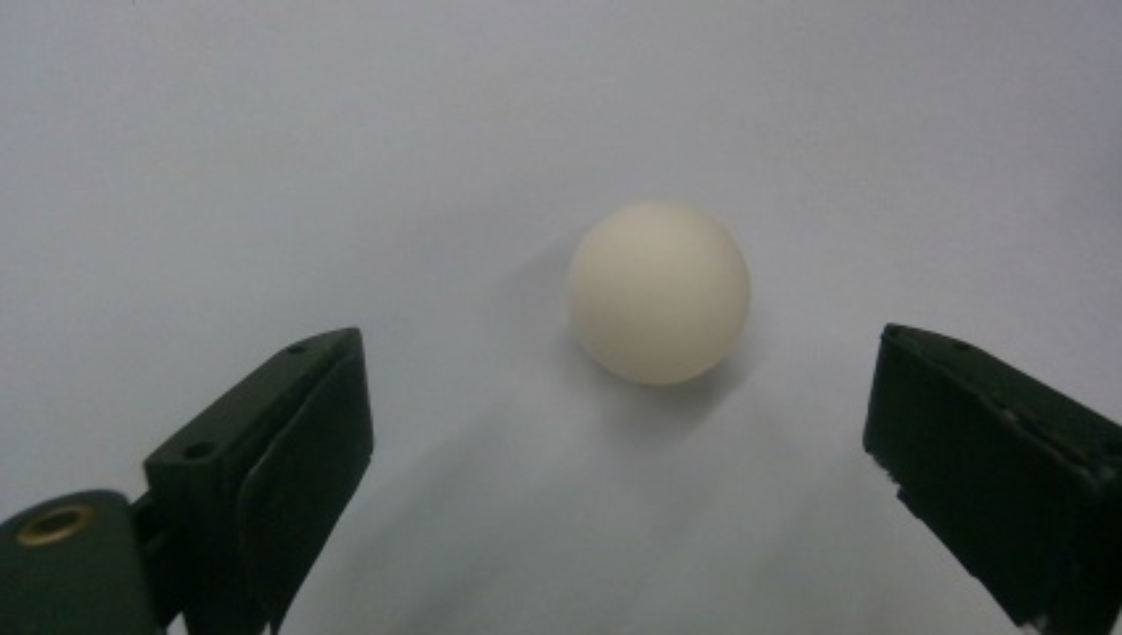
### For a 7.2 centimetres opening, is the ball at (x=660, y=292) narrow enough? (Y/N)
Y

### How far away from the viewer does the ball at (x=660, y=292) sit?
Depth: 108 millimetres.

